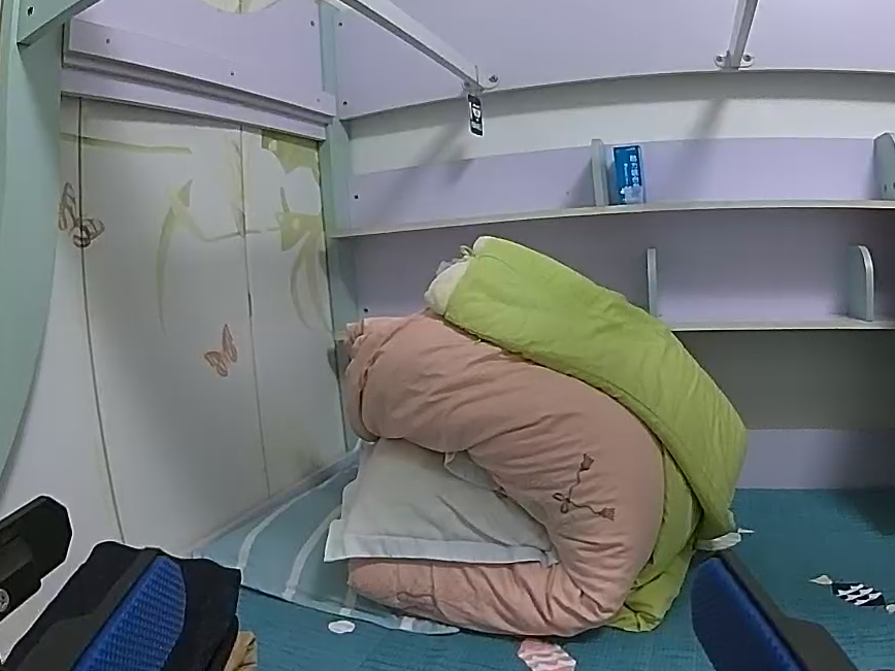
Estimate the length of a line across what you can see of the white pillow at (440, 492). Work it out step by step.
True span ≈ 16.2 cm
Endpoints: (439, 560), (441, 455)
Span in the image = √((441 - 439)² + (560 - 455)²) = 105 px
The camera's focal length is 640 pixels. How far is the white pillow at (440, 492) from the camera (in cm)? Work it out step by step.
Distance from the camera = focal length · true span / span in the image = 640 · 16.2 / 105 = 98.7 cm
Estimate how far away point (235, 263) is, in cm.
119.5
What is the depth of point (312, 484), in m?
1.351
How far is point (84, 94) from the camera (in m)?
0.797
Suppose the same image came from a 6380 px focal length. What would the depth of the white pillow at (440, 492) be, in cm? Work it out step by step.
Distance from the camera = focal length · true span / span in the image = 6380 · 16.2 / 105 = 984.3 cm
